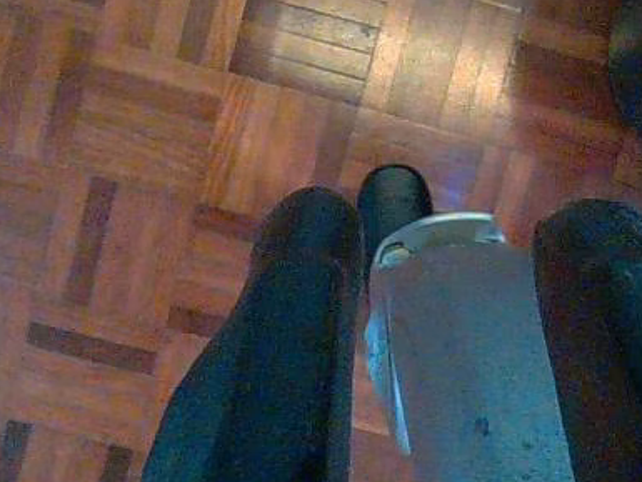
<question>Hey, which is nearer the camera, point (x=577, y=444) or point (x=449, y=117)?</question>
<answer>point (x=577, y=444)</answer>
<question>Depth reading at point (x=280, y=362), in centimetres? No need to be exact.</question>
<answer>7</answer>
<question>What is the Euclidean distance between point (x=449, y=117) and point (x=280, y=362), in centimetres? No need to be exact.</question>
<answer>58</answer>
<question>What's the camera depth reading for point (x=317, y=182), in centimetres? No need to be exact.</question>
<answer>63</answer>
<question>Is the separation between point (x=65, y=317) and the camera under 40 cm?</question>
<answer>No</answer>
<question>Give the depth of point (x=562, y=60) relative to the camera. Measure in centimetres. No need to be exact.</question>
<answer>60</answer>
